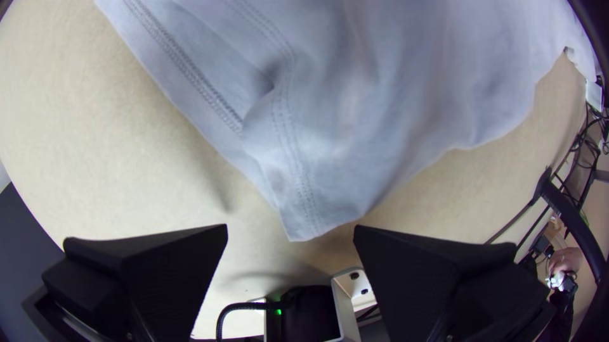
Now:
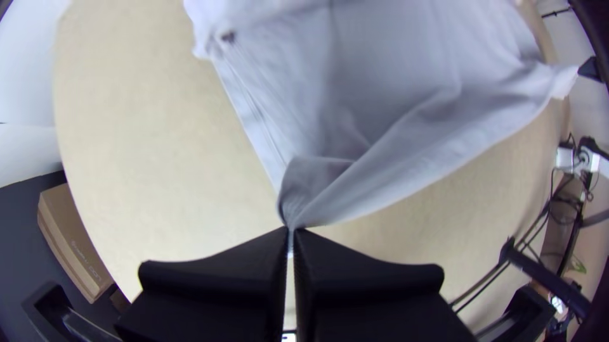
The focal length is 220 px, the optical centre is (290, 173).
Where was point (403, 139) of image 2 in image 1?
out of view
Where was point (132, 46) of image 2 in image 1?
out of view
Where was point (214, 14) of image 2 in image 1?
out of view
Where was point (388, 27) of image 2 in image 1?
out of view
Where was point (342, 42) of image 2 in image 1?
out of view
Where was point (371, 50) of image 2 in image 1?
out of view
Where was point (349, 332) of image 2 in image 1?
on the gripper
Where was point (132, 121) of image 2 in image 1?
out of view
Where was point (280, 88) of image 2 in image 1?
out of view
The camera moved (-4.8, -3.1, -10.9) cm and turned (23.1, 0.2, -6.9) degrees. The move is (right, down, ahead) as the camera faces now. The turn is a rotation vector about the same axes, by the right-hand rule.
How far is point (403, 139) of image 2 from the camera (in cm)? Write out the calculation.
Match in image 1: out of view, so can't triangulate
Estimated depth ≈ 17.8 cm
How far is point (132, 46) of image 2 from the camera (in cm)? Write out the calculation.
Match in image 1: out of view, so can't triangulate
Estimated depth ≈ 16.7 cm
